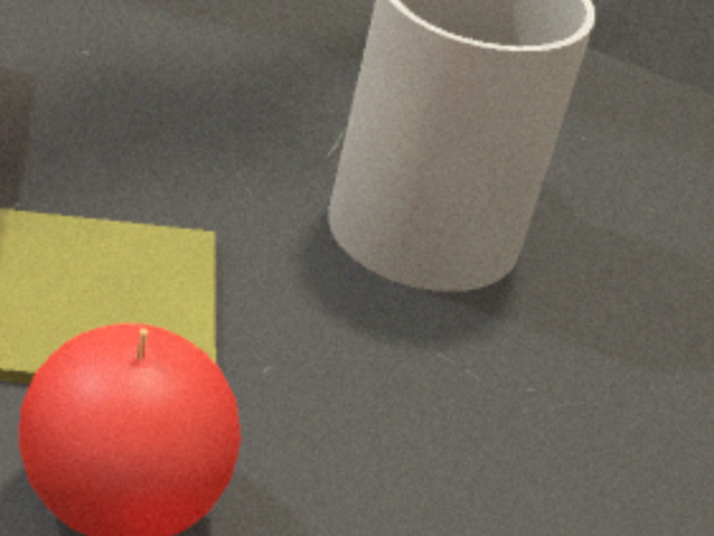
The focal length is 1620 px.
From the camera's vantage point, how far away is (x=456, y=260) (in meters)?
0.642

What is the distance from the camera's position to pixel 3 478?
1.726 ft

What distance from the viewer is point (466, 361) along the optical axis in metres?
0.620

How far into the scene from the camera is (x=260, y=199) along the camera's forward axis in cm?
67.6

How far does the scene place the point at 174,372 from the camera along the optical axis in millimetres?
489
